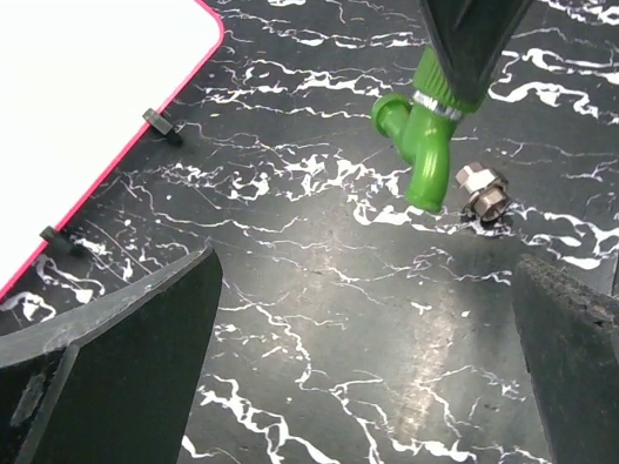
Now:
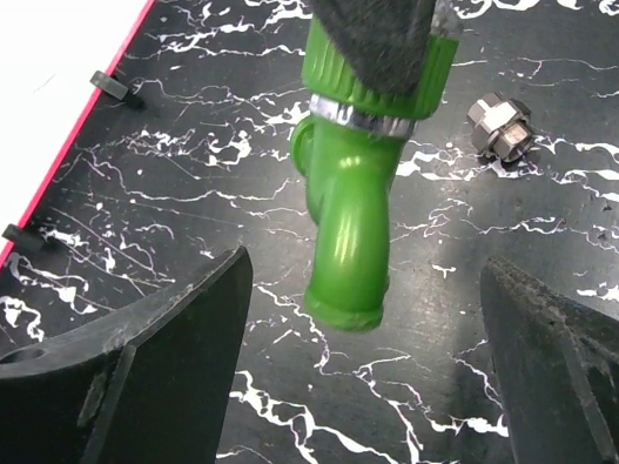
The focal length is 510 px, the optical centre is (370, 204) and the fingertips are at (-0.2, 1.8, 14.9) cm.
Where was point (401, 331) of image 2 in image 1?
[376, 357]
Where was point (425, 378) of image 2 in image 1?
[393, 401]
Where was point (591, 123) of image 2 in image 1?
[558, 198]
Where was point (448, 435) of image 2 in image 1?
[406, 455]
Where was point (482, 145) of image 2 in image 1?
[464, 203]
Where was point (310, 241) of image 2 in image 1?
[308, 271]
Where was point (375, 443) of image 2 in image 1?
[340, 456]
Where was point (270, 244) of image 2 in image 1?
[273, 271]
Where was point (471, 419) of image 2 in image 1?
[429, 442]
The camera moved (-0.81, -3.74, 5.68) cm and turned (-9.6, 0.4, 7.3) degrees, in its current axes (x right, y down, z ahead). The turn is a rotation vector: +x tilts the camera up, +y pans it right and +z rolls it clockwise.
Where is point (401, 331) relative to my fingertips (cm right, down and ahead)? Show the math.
Same point in image 1: (376, 357)
Lens distortion: small
Without the rotation = (376, 357) rotated by (9.6, -0.4, -7.3) degrees = (386, 266)
Parallax in y = 266 − 331 = -65 px
Pixels from centre = 266 − 204 = 62 px
Depth = (focal length × move down − pixels from centre × move ahead) ÷ parallax = (510 × (-3.74) − 62 × 5.68) ÷ (-65) = (-1907.4 − 352.16) ÷ (-65) = -2259.56 ÷ (-65) = 34.8 cm
Right of the camera = (x − centre x) × depth ÷ focal length = (401 − 370) × 34.8 ÷ 510 = 2.1 cm
Down from the camera = (y − centre y) × depth ÷ focal length = (331 − 204) × 34.8 ÷ 510 = 8.7 cm
Offset = (right, down, depth) − fingertips = (2.1, 8.7, 34.8) − (-0.2, 1.8, 14.9) = (2.3, 6.9, 19.9) cm
Between the fingers? no
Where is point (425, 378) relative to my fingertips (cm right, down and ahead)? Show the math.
Same point in image 1: (393, 401)
Lens distortion: small
Without the rotation = (393, 401) rotated by (9.6, -0.4, -7.3) degrees = (407, 304)
Parallax in y = 304 − 378 = -74 px
Pixels from centre = 304 − 204 = 100 px
Depth = (focal length × move down − pixels from centre × move ahead) ÷ parallax = (510 × (-3.74) − 100 × 5.68) ÷ (-74) = (-1907.4 − 568) ÷ (-74) = -2475.4 ÷ (-74) = 33.5 cm
Right of the camera = (x − centre x) × depth ÷ focal length = (425 − 370) × 33.5 ÷ 510 = 3.6 cm
Down from the camera = (y − centre y) × depth ÷ focal length = (378 − 204) × 33.5 ÷ 510 = 11.4 cm
Offset = (right, down, depth) − fingertips = (3.6, 11.4, 33.5) − (-0.2, 1.8, 14.9) = (3.8, 9.6, 18.6) cm
Between the fingers? no
